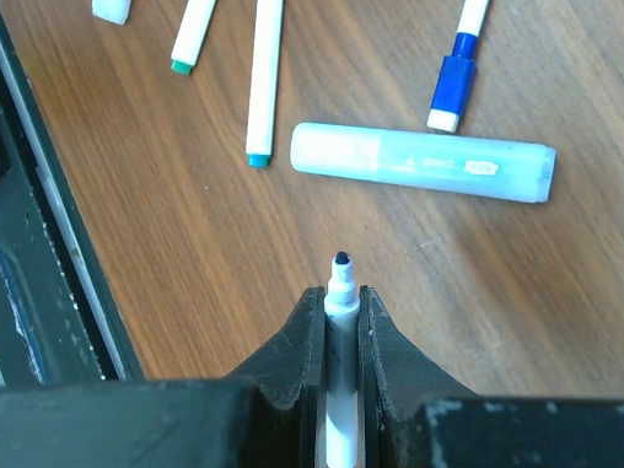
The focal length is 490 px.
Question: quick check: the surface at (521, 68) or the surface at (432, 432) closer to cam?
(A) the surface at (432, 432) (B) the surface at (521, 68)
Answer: A

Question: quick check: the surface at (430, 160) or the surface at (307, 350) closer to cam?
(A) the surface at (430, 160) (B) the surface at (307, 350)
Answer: B

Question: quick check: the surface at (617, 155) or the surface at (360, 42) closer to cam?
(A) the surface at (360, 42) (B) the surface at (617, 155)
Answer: B

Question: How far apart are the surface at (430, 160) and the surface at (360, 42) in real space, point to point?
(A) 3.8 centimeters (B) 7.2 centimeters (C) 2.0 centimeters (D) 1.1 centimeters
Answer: B

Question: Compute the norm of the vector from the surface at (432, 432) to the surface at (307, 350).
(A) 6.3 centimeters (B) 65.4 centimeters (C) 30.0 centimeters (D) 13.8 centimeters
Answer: A

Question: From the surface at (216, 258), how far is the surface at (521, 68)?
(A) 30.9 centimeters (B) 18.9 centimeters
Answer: B

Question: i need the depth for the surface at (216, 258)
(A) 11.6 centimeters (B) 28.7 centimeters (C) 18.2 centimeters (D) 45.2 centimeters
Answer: B

